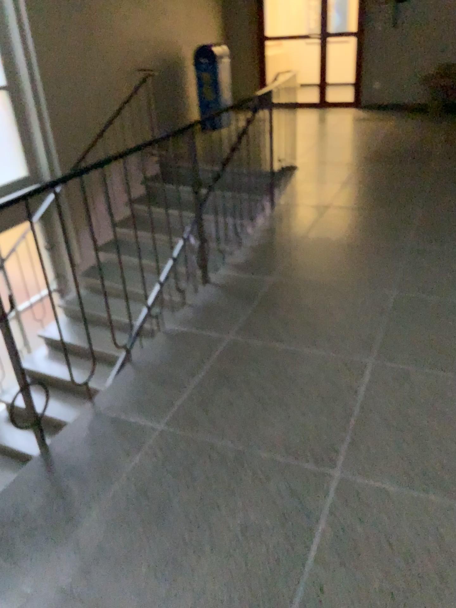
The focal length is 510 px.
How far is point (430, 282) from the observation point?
114 inches

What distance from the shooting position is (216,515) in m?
1.62

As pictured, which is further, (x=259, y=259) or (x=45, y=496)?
(x=259, y=259)

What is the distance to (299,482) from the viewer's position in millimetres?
1705

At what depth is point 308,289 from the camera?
292cm

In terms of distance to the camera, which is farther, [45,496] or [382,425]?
[382,425]

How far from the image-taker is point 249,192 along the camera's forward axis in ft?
13.3

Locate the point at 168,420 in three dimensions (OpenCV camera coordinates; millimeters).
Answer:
(-231, 487, 2027)

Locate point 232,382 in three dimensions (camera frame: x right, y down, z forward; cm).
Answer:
(3, 37, 222)

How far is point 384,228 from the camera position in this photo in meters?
3.67

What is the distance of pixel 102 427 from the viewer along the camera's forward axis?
6.67ft

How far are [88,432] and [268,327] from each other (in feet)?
3.36

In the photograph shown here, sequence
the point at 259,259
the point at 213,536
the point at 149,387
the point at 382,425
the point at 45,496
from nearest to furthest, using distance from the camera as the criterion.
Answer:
the point at 213,536, the point at 45,496, the point at 382,425, the point at 149,387, the point at 259,259

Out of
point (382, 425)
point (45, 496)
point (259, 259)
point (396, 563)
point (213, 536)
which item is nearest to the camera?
point (396, 563)

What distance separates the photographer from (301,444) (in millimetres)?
1858

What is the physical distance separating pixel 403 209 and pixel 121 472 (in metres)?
3.09

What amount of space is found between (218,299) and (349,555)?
164 cm

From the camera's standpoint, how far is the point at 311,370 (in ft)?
7.38

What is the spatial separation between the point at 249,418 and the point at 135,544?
2.12 feet

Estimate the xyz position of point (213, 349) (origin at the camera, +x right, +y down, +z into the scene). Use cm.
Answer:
(-6, 25, 245)

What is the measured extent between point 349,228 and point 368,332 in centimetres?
143

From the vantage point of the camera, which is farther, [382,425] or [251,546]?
[382,425]

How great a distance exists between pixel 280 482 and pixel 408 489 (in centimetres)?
41
